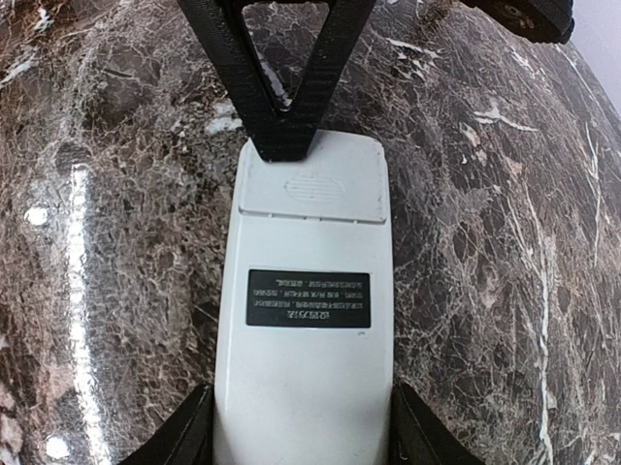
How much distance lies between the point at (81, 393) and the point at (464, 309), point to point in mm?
153 millimeters.

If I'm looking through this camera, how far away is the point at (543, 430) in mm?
120 millimeters.

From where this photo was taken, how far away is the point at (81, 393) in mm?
86 millimeters.

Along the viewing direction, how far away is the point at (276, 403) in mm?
85 millimeters.

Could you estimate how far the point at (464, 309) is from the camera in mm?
131 millimeters.

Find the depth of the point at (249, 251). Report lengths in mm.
100 millimeters.

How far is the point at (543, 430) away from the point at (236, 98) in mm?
208 millimeters.

